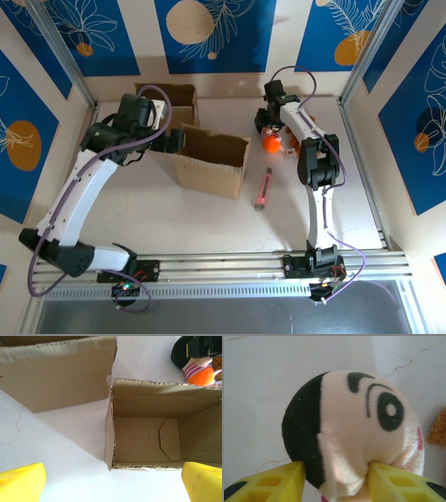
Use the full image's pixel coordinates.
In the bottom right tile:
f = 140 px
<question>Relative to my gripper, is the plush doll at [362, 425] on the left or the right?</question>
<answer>right</answer>
